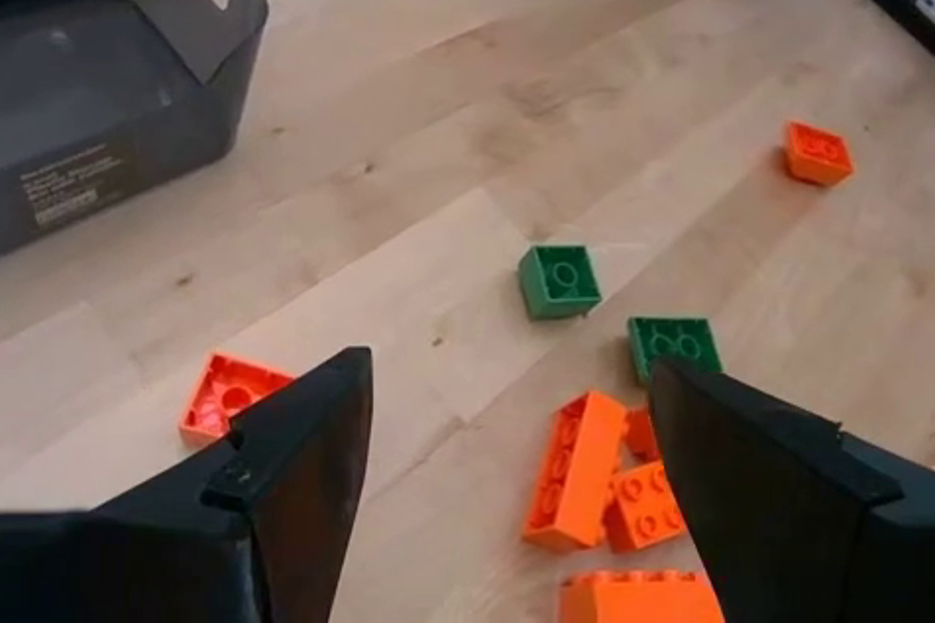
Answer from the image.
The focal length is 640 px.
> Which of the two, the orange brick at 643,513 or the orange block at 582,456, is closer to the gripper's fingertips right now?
orange block
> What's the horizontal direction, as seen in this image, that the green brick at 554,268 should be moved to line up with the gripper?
left
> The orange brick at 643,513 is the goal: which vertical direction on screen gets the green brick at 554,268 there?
down
